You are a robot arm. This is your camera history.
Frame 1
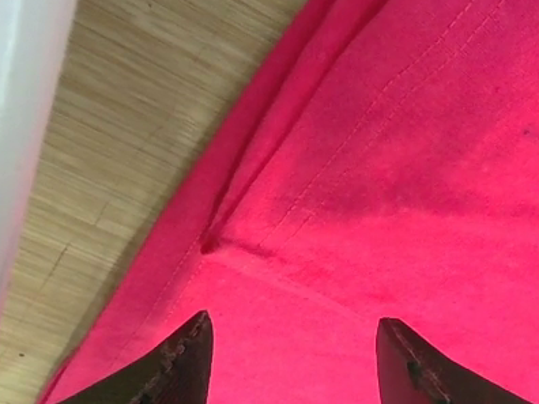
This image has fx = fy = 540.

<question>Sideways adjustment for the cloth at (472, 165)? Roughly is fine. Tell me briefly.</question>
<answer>Approximately 5 cm right.</answer>
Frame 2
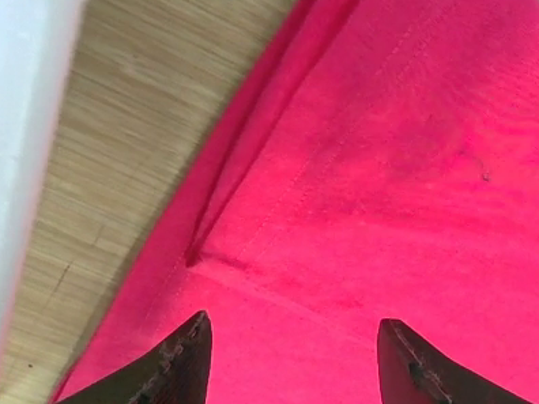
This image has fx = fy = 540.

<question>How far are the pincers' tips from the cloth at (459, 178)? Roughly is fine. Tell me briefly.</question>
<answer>8 cm away.</answer>
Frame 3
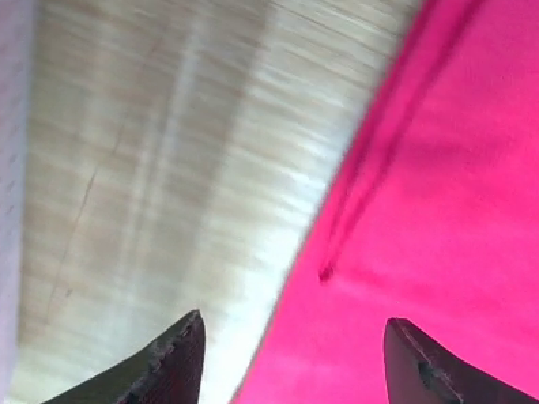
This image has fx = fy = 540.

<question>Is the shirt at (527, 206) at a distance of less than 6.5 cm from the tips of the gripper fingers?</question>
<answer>Nope</answer>
